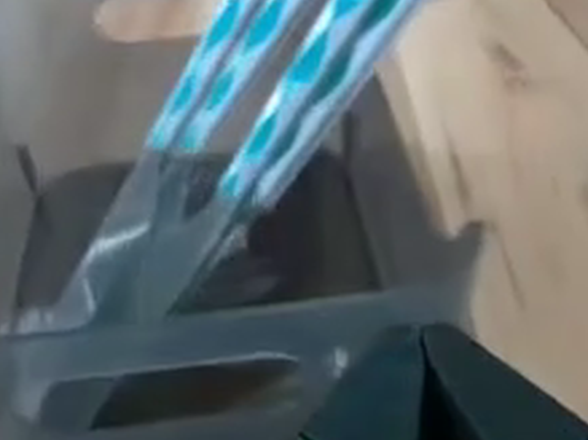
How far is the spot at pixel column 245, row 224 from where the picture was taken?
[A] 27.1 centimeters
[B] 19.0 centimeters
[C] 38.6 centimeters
A
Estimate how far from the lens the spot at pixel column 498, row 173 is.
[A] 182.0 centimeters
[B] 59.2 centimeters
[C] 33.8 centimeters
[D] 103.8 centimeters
C
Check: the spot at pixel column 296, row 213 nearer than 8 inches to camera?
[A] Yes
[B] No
B
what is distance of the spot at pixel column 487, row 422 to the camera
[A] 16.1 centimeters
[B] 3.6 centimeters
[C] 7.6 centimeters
C
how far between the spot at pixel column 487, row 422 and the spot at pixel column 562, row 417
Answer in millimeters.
7 millimeters.
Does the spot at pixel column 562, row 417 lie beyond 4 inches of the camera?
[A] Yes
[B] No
B
